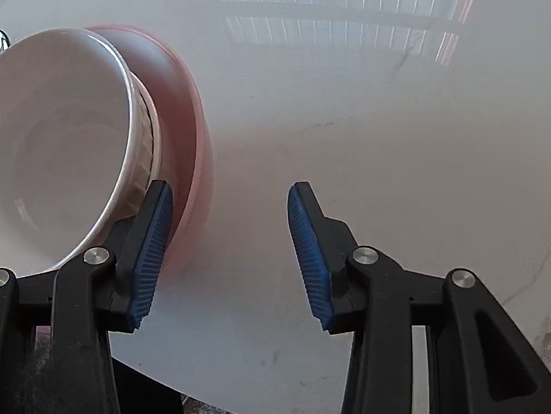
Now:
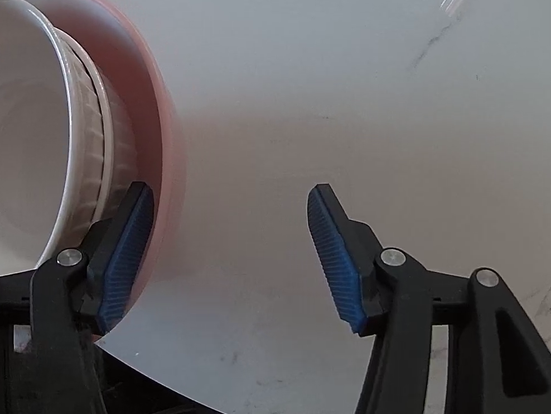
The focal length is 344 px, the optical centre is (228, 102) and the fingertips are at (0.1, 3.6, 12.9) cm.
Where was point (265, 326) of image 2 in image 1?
[302, 323]
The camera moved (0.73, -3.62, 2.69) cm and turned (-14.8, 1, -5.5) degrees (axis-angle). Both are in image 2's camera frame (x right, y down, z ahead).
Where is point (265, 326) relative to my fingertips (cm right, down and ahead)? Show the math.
Match in image 1: (302, 323)
Lens distortion: large, but it has little effect on this depth
With the camera's turn undone = (302, 323) rotated by (14.8, -1, 5.5) degrees = (272, 218)
Shift in y = 218 - 326 = -108 px
Pixels from centre = 218 - 102 = 116 px
Depth = (focal length * move down - pixels from centre * move ahead) / shift = (344 * (-3.62) - 116 * 2.69) / (-108) = (-1245.28 - 312.04) / (-108) = -1557.32 / (-108) = 14.4 cm
Right of the camera: about 1.8 cm
Down from the camera: about 11.0 cm
Offset = (right, down, depth) - fingertips = (1.8, 11.0, 14.4) - (0.1, 3.6, 12.9) = (1.7, 7.4, 1.5) cm
Would the fingertips close on that exact spot? no
